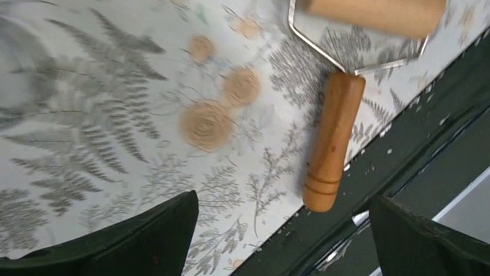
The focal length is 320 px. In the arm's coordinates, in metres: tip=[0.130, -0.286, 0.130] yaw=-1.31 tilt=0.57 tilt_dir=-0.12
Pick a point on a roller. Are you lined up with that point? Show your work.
Roller: pixel (395, 9)
Where the gripper would land: (248, 137)
Error right in the image ≈ 0.097 m
Error up in the image ≈ 0.094 m
Image right, in the arm's axes = (cos(yaw), sin(yaw)) = (cos(-1.31), sin(-1.31)) = (0.258, -0.966)
Image up, in the arm's axes = (-sin(yaw), cos(yaw)) = (0.966, 0.258)
Move = error right · image right + error up · image up = 0.097 · (0.258, -0.966) + 0.094 · (0.966, 0.258) = (0.116, -0.069) m
Target = tip + move = (0.130, -0.286) + (0.116, -0.069) = (0.246, -0.355) m
Distance to move = √(0.116² + (-0.069)²) = 0.135 m
Lined up (within 0.02 m)? 0.135 ≥ 0.02, so no
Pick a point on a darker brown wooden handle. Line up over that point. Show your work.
Darker brown wooden handle: pixel (345, 85)
Where the gripper would land: (248, 137)
Error right in the image ≈ 0.070 m
Error up in the image ≈ 0.044 m
Image right, in the arm's axes = (cos(yaw), sin(yaw)) = (cos(-1.31), sin(-1.31)) = (0.258, -0.966)
Image up, in the arm's axes = (-sin(yaw), cos(yaw)) = (0.966, 0.258)
Move = error right · image right + error up · image up = 0.070 · (0.258, -0.966) + 0.044 · (0.966, 0.258) = (0.061, -0.056) m
Target = tip + move = (0.130, -0.286) + (0.061, -0.056) = (0.191, -0.342) m
Distance to move = √(0.061² + (-0.056)²) = 0.083 m
Lined up before the move (within 0.02 m)? 0.083 ≥ 0.02, so no
